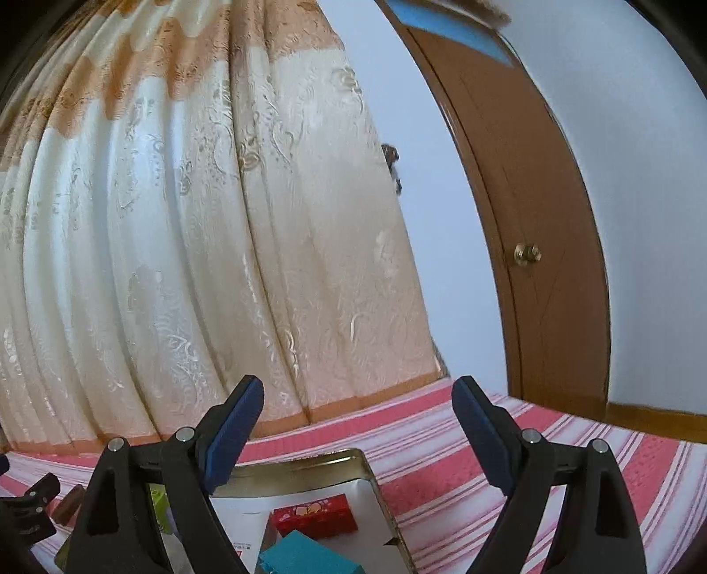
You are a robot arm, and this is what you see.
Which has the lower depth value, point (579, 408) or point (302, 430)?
point (302, 430)
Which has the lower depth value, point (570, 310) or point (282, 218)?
point (282, 218)
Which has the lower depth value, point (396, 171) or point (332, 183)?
point (332, 183)
